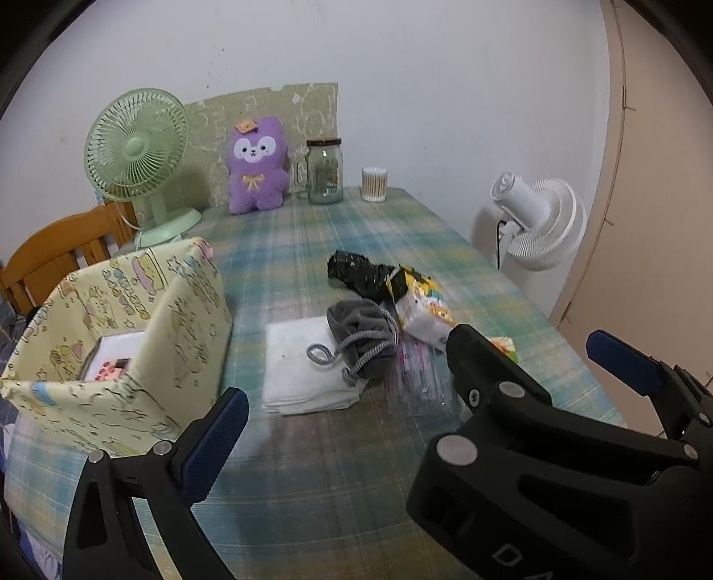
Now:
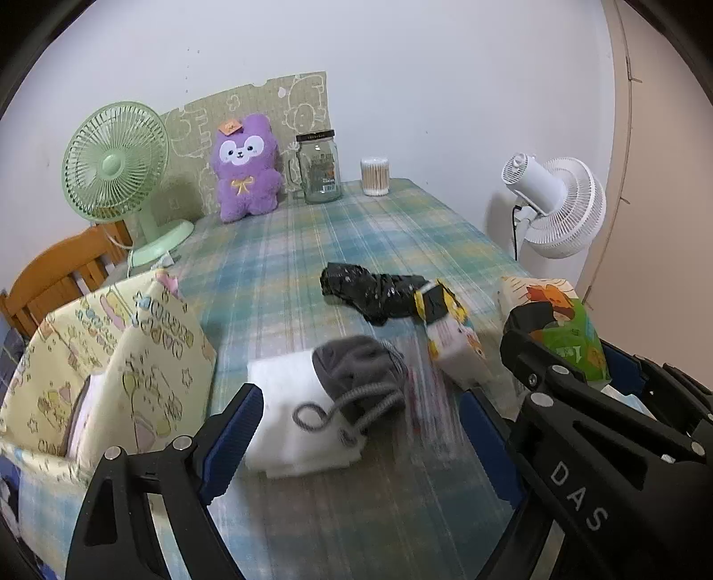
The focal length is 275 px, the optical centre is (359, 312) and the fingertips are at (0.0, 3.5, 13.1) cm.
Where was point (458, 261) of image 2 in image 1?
[443, 261]
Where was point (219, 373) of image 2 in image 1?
[234, 336]
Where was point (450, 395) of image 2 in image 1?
[431, 355]
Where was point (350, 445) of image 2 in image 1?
[352, 384]
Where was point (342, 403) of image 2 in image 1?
[348, 343]
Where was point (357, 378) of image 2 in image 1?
[361, 326]
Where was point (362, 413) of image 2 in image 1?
[362, 354]
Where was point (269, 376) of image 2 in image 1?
[285, 334]
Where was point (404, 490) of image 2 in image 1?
[395, 430]
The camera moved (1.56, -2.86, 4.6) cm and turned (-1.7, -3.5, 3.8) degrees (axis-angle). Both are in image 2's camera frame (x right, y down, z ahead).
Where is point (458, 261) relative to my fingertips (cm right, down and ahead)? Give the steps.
Match in image 1: (443, 261)
Lens distortion: small
Without the rotation = (443, 261) rotated by (1.7, 3.5, -3.8) degrees = (458, 245)
Shift in y = 245 - 261 = -16 px
Pixels from centre = 245 - 312 = -67 px
Depth = (focal length * move down - pixels from centre * move ahead) / shift = (275 * (-2.86) - (-67) * 4.6) / (-16) = (-786.5 - (-308.2)) / (-16) = -478.3 / (-16) = 29.9 cm
Right of the camera ≈ 11.4 cm
Down from the camera ≈ -5.9 cm
From the fingertips = (right, down, depth) - fingertips = (11.4, -5.9, 29.9) - (0.0, 3.5, 13.1) = (11.4, -9.4, 16.8) cm
Would closing now pinch that exact spot? no
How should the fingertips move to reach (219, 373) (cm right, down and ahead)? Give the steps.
Match in image 1: (234, 336)
Lens distortion: too large to triangulate
Depth by eye ≈ 21.0 cm
Right of the camera ≈ -12.1 cm
Down from the camera ≈ 5.2 cm
From the fingertips = (right, down, depth) - fingertips = (-12.1, 5.2, 21.0) - (0.0, 3.5, 13.1) = (-12.1, 1.7, 7.9) cm
Would closing now pinch that exact spot? no
